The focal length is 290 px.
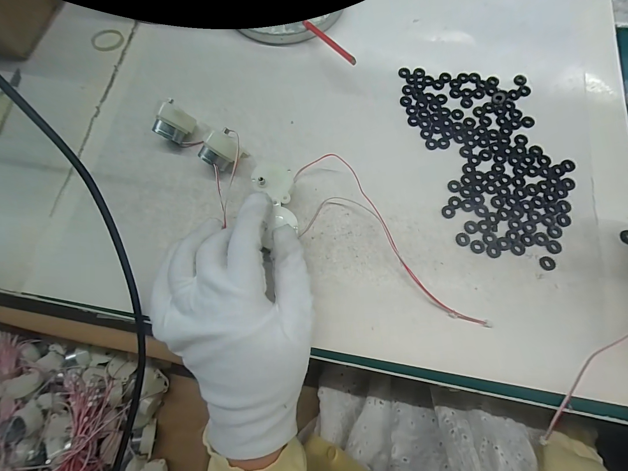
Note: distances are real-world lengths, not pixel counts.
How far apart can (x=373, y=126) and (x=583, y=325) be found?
0.22 meters

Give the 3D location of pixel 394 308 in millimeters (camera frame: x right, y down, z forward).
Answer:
(61, 55, 214)

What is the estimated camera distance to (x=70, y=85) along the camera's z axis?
28.1 centimetres

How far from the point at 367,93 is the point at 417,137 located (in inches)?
2.51

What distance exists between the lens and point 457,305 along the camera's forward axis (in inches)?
8.28

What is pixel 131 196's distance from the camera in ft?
0.80

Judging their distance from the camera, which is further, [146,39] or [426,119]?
[146,39]

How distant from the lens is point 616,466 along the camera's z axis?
0.67 metres

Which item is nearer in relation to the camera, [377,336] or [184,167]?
[377,336]

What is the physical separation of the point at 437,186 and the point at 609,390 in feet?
0.59

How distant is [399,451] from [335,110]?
13.06 inches

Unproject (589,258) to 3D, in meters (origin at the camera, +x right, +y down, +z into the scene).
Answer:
(0.209, 0.017, 0.218)

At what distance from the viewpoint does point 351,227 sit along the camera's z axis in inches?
9.18

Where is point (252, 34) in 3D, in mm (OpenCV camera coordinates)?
(-60, -198, 283)

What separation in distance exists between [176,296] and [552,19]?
426 millimetres

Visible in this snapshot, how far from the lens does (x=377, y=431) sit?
311 mm

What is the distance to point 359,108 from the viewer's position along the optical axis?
26.5cm

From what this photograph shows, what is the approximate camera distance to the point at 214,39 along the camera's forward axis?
287mm

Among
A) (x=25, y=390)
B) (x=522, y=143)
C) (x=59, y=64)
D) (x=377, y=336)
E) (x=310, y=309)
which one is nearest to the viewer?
(x=310, y=309)

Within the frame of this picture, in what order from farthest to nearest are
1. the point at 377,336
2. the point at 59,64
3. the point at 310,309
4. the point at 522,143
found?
the point at 59,64 > the point at 522,143 > the point at 377,336 > the point at 310,309

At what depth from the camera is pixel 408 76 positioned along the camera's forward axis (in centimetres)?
27.1

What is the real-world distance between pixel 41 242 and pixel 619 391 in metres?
0.45

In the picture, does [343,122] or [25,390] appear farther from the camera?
[25,390]
